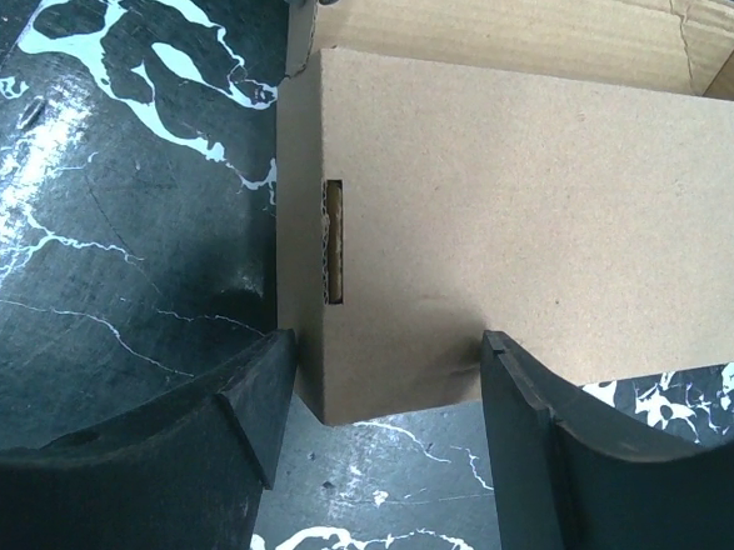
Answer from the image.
What's the depth of the point at (508, 438) in this frame?
roughly 4.0 inches
How much extra depth does the point at (45, 139) have over the point at (34, 498)?
roughly 4.2 inches
depth of the point at (413, 423)
roughly 7.9 inches
Compute the depth of the point at (674, 245) in camera coordinates.
roughly 6.5 inches
Find the distance between the point at (477, 223) and the camera.
roughly 5.6 inches
Please tell me the depth of the point at (532, 298) as seen from the camera.
roughly 5.9 inches
Q: distance between the point at (45, 139) and the point at (413, 423)?
roughly 5.8 inches
